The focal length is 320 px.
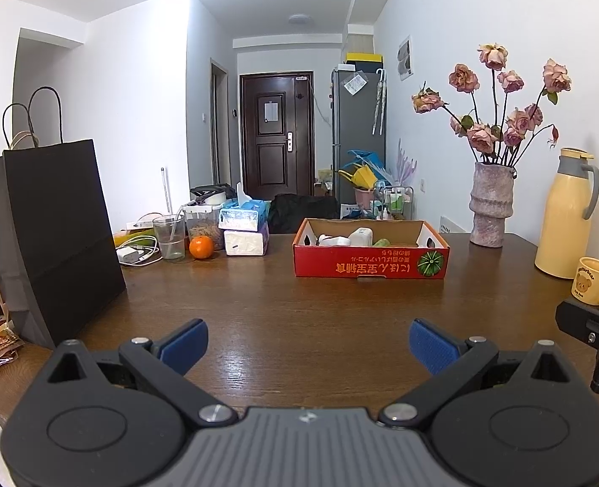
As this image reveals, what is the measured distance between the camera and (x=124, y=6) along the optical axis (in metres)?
2.310

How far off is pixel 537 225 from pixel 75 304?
4.373ft

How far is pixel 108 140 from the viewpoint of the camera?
280.9 centimetres

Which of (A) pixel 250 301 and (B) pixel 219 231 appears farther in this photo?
(B) pixel 219 231

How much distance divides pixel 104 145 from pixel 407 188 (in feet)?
9.985

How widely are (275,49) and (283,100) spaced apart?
88.6 centimetres

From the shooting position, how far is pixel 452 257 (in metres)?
0.756

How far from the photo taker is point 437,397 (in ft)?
0.206

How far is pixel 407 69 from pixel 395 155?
0.900 m

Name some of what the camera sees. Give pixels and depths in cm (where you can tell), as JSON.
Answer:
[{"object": "yellow bear mug", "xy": [597, 283]}, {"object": "yellow thermos", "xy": [565, 215], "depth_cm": 54.9}, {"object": "glass", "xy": [169, 236]}, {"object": "red cardboard box", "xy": [370, 264], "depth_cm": 64.4}, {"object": "black paper bag", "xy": [53, 236], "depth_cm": 41.8}, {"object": "orange", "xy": [201, 247], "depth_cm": 77.2}]

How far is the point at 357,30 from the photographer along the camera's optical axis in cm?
334.7

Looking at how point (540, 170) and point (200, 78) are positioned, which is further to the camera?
point (200, 78)

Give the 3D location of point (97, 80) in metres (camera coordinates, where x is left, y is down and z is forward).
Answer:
(2.219, -1.766, 2.595)

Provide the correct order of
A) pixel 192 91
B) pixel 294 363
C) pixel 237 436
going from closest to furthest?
pixel 237 436
pixel 294 363
pixel 192 91

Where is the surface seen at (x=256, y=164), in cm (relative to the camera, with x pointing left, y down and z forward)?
(70.7, -128.6, 505.0)

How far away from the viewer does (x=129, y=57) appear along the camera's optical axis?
252.4 centimetres

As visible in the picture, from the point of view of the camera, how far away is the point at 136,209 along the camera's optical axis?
303.6cm

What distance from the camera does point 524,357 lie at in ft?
0.255
